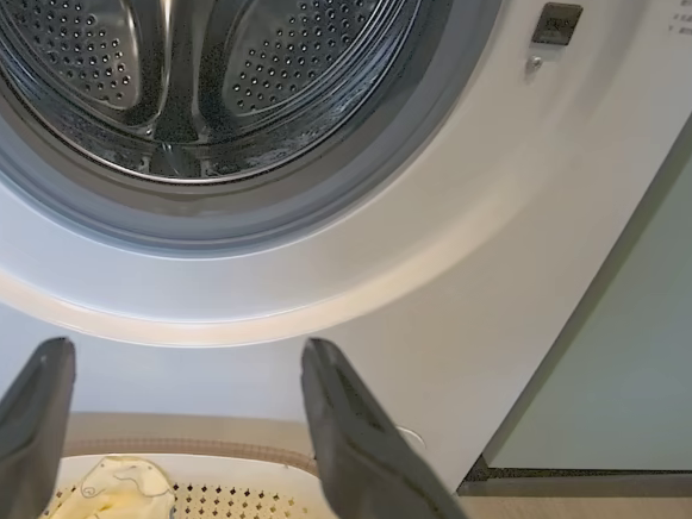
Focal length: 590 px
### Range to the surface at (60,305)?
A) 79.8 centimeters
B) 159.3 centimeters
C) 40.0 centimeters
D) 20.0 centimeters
C

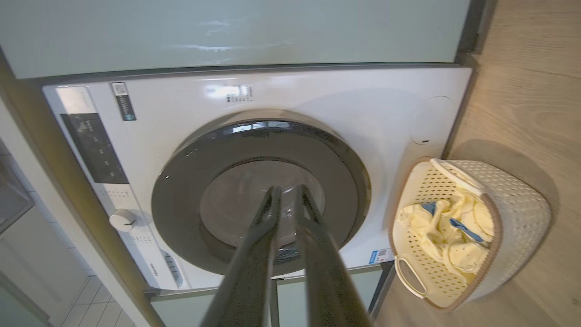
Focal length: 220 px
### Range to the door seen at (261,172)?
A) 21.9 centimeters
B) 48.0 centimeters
B

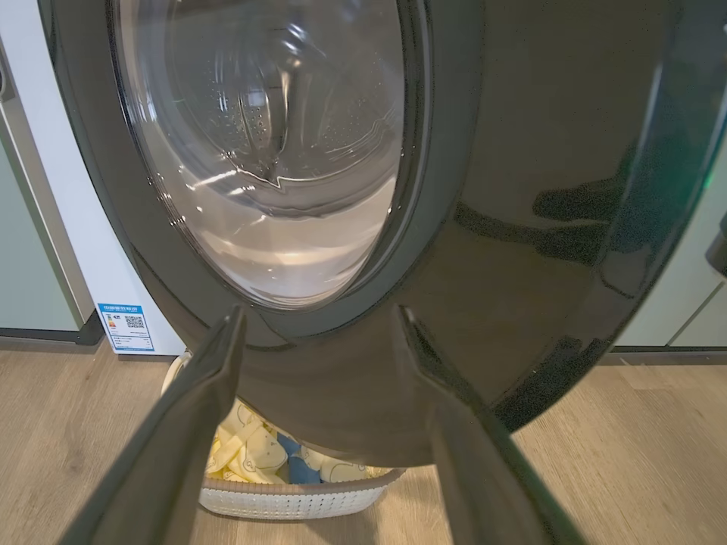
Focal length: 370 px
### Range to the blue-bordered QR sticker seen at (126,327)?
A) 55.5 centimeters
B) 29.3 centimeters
A

